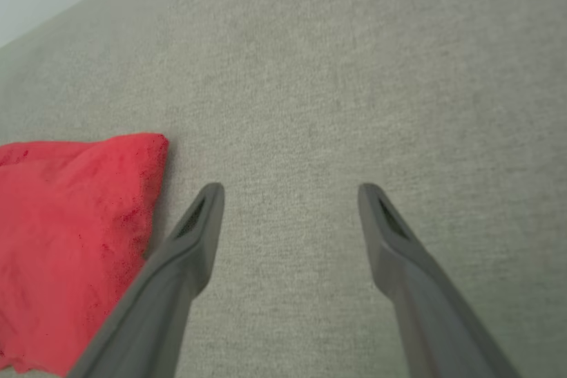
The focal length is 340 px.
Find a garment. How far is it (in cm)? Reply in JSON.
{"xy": [30, 236], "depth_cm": 20.8}
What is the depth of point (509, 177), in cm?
14.6
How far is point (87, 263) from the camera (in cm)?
18.6
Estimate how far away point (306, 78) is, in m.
0.21
